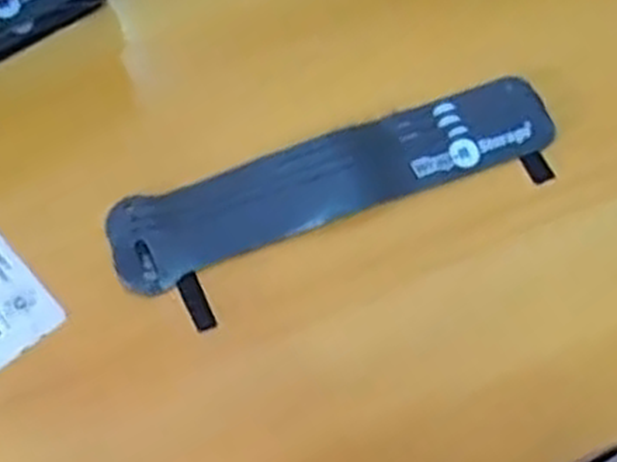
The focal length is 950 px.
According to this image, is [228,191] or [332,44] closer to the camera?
[228,191]

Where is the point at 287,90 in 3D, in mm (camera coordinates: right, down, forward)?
(-17, -112, 763)

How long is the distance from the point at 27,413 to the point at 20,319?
42mm

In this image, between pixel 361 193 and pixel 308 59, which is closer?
pixel 361 193

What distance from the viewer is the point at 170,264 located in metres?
0.395

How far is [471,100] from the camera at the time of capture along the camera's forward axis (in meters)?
0.432

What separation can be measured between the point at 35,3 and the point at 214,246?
0.144 m

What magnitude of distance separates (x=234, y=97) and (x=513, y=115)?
0.377 meters

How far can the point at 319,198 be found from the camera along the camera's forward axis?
0.411m

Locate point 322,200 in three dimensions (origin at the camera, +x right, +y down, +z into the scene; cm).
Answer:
(0.6, -1.3, 41.2)

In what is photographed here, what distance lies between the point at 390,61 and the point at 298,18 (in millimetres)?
79

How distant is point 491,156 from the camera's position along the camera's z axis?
419 mm

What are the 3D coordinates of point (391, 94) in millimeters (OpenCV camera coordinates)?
(64, -105, 736)

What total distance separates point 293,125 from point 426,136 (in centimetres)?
35.7

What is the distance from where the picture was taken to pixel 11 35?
17.60 inches

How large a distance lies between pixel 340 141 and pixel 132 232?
0.097 meters

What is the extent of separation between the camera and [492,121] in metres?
0.425

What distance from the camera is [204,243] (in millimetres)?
401

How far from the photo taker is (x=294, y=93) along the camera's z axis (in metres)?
0.763

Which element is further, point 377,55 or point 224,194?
point 377,55

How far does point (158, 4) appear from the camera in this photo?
2.467ft
